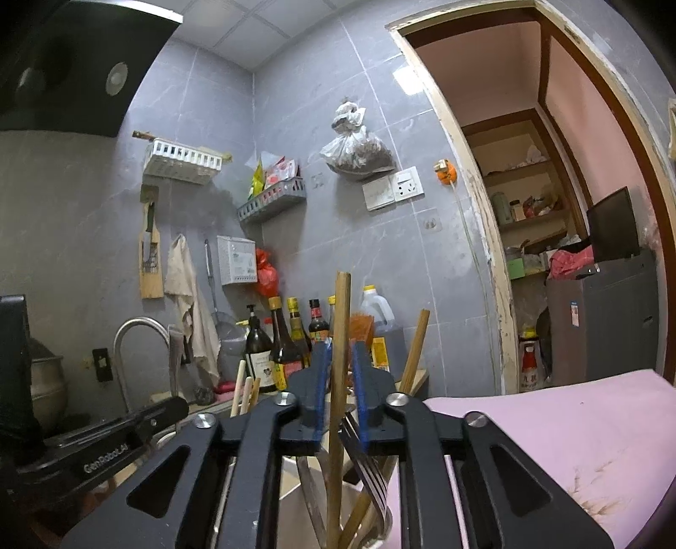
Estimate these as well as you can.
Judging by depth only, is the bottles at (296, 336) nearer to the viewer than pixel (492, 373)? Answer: nope
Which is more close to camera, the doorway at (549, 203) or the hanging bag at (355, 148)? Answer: hanging bag
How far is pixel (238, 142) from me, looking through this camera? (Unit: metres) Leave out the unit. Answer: 0.944
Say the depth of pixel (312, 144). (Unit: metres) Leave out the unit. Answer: 0.839
